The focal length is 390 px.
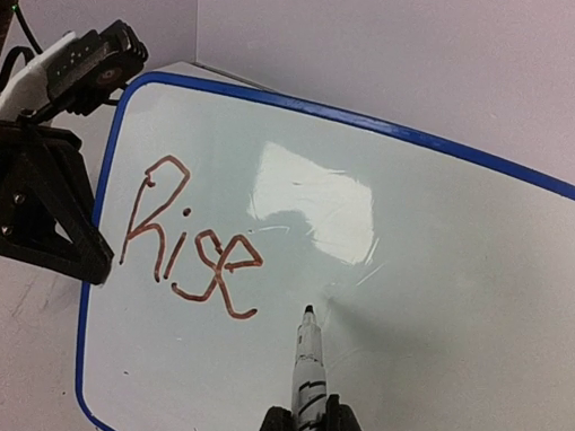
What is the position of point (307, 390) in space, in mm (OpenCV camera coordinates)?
(5, 47, 97)

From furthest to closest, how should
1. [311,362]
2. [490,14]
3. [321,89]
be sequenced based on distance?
[321,89], [490,14], [311,362]

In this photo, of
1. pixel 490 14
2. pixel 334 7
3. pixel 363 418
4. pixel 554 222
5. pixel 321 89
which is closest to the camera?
pixel 554 222

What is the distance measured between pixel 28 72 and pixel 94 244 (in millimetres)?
99

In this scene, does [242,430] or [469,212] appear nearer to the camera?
[469,212]

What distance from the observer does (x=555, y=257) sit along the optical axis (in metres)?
0.133

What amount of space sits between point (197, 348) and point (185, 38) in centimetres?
77.5

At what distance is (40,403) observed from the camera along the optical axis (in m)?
0.222

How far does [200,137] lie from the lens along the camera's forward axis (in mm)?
169

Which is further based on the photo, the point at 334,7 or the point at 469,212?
the point at 334,7

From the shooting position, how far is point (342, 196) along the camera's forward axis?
15.5 centimetres

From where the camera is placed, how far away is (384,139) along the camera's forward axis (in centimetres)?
14.8

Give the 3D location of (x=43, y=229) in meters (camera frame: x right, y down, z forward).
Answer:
(-0.143, 0.007, 0.198)

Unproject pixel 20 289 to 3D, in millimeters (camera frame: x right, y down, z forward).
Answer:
(-244, 65, 295)

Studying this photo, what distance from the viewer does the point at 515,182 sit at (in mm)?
135

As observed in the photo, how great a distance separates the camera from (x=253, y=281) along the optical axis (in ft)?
0.548

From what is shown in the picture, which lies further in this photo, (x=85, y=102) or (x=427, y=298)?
(x=85, y=102)

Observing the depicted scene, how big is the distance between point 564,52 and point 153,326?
0.540 meters

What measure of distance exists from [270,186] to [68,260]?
11.6 cm

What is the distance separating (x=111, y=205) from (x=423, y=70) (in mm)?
500

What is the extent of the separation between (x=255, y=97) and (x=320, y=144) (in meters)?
0.035

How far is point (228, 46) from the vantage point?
0.754 meters

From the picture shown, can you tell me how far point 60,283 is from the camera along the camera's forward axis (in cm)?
30.7
